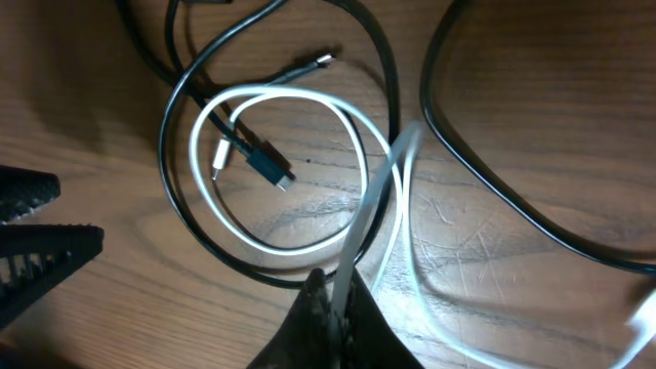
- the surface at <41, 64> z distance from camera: 9 in.
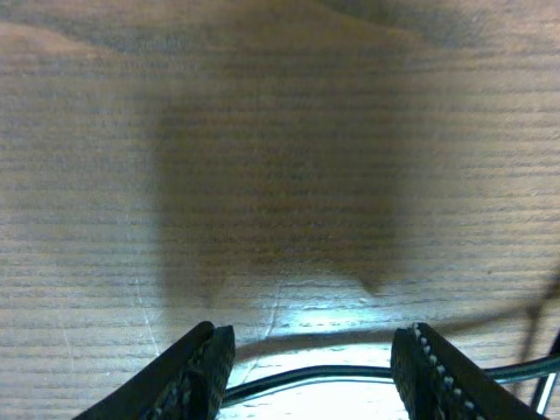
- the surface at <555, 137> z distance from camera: 4 in.
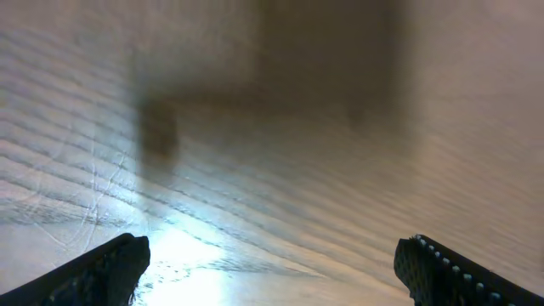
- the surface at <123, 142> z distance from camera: 5 in.
